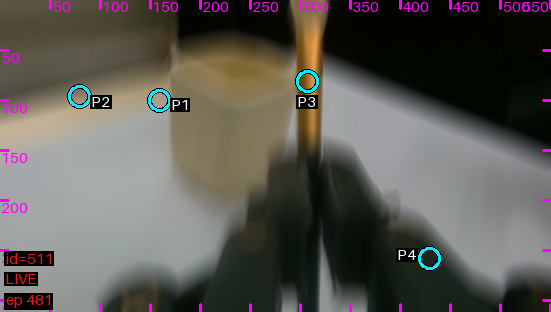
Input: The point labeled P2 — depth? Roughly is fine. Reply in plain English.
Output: I'd say 43 cm.
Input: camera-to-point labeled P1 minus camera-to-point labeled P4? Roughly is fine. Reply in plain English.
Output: That's about 40 cm.
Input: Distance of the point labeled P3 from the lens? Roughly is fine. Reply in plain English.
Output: About 9 cm.
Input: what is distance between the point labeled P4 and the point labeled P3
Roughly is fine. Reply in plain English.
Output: I'd say 5 cm.
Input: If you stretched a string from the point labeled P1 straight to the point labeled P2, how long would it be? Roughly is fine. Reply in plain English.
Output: 10 cm
